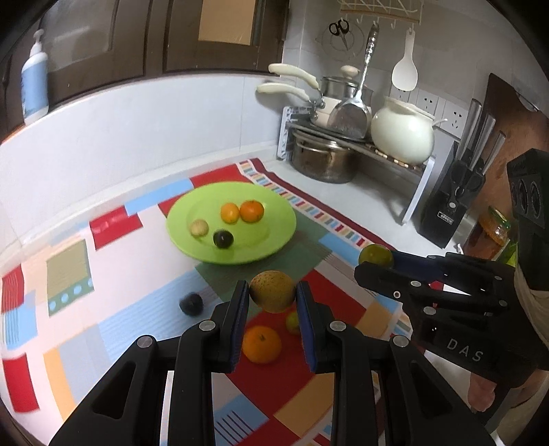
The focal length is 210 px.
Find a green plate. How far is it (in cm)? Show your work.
Pixel: (271, 237)
Edges: (165, 223), (296, 223)
Size in the image = 296 − 165 = 131 px
Real size ≈ 21.9 cm
Depth = focal length × real size / size in the image = 210 × 21.9 / 131 = 35.1 cm
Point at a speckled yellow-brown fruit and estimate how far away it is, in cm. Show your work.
Pixel: (272, 291)
Edges: (272, 270), (272, 313)
Size in the image = 313 − 270 = 43 px
Real size ≈ 2.6 cm
Depth = focal length × real size / size in the image = 210 × 2.6 / 43 = 12.7 cm
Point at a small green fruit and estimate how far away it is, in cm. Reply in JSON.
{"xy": [292, 323], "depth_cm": 21.5}
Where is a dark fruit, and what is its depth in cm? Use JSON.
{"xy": [223, 238], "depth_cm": 29.5}
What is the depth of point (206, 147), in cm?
44.4
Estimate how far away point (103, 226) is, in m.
0.307
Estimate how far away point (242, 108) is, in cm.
44.5
